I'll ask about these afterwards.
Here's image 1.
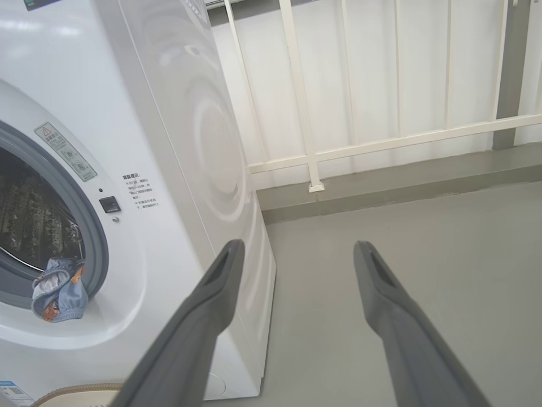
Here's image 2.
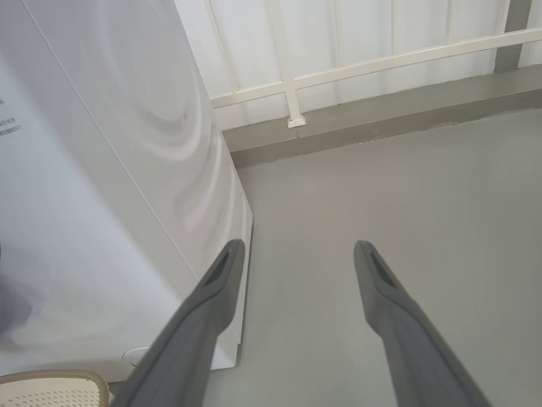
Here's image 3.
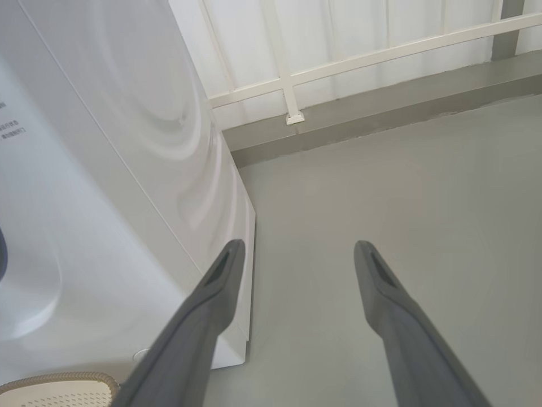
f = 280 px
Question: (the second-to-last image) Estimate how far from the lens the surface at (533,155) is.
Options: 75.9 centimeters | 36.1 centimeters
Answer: 75.9 centimeters

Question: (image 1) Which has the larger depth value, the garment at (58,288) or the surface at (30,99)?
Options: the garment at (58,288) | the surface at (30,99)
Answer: the garment at (58,288)

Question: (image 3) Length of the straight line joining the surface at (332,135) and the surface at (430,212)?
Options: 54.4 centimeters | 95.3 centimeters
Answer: 54.4 centimeters

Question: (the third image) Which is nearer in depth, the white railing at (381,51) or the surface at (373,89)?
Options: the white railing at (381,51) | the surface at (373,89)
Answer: the white railing at (381,51)

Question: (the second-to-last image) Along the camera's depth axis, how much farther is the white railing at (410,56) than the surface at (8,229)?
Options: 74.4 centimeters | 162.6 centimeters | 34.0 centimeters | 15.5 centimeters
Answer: 74.4 centimeters

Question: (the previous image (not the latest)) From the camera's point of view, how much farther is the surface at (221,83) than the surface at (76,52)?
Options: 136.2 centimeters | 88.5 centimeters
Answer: 88.5 centimeters

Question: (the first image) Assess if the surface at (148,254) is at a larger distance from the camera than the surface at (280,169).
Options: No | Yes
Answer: No

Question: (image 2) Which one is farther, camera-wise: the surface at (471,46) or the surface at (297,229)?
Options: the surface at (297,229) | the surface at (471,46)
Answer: the surface at (471,46)

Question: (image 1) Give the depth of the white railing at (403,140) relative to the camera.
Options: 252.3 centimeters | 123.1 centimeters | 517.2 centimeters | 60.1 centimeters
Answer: 123.1 centimeters

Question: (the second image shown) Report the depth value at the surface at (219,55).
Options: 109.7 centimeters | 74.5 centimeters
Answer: 109.7 centimeters

